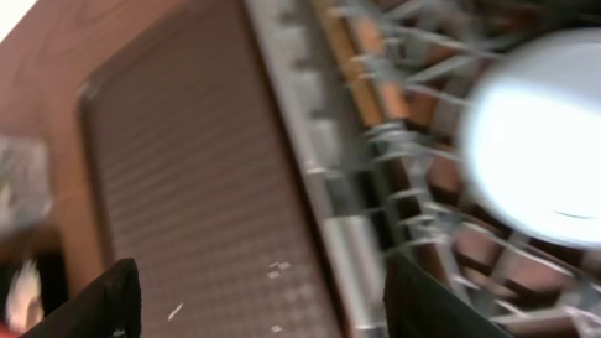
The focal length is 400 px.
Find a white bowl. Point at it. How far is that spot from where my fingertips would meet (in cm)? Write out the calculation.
Where the fingertips would meet: pixel (262, 290), depth ≈ 9.5 cm
White bowl: pixel (576, 139), depth ≈ 18.3 cm
Ahead = object depth - fingertip depth = 18.3 - 9.5 = 8.8 cm
Right of the fingertips ≈ 14.5 cm
Down from the fingertips ≈ -3.7 cm
Total distance = √(ahead² + right² + down²) = √(8.8² + 14.5² + (-3.7)²) = 17.4 cm
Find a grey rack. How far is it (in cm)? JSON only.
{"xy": [367, 145], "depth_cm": 31.8}
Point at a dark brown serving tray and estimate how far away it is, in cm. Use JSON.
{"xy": [194, 170], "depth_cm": 44.2}
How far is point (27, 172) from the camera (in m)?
0.59
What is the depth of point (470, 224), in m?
0.29
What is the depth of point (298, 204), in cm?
36.8
